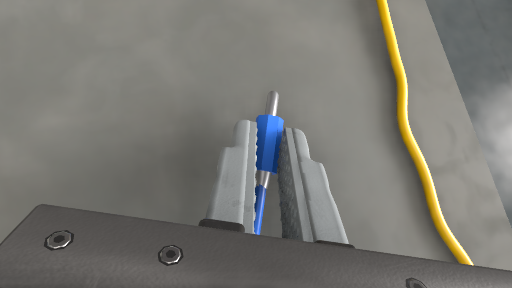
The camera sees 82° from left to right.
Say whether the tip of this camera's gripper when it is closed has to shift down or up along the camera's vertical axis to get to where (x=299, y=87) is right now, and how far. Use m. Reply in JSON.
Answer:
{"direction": "up", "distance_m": 0.033}

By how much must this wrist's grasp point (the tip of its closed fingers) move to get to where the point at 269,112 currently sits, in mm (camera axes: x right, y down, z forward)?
(1, -15, 0)

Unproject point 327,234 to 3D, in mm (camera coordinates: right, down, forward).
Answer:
(21, 27, 87)

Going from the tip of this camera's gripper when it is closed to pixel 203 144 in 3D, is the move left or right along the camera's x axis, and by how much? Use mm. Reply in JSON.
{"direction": "left", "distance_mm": 35}

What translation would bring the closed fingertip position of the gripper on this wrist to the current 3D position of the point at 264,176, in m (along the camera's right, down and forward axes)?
(-0.001, 0.017, -0.009)

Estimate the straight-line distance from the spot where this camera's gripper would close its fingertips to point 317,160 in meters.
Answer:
0.04

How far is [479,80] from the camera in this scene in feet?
3.81

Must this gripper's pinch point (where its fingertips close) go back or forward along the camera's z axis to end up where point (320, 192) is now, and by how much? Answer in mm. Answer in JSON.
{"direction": "back", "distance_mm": 48}

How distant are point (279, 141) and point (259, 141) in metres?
0.01

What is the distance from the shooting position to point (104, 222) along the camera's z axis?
0.200ft

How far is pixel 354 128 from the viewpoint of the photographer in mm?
180

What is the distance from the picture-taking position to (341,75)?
0.19 meters

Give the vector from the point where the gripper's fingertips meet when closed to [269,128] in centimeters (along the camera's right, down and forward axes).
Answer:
(0.1, -0.6, -0.6)

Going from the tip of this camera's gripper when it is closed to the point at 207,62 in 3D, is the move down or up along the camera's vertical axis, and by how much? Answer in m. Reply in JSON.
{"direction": "up", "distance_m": 0.047}

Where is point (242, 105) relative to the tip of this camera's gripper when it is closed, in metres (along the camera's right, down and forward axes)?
(-0.014, -0.021, 0.022)

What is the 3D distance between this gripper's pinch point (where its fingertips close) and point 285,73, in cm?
5.3

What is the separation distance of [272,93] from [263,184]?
48 millimetres

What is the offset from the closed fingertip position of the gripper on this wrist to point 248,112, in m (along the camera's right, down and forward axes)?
(-0.010, -0.017, 0.022)

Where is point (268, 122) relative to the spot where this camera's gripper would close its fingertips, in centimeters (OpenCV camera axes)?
(0.1, -0.9, -0.5)
